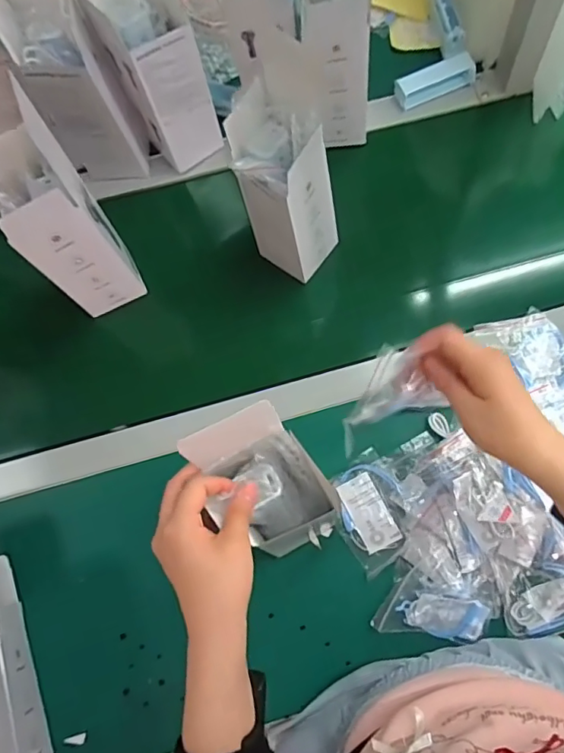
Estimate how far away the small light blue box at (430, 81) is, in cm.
67.1
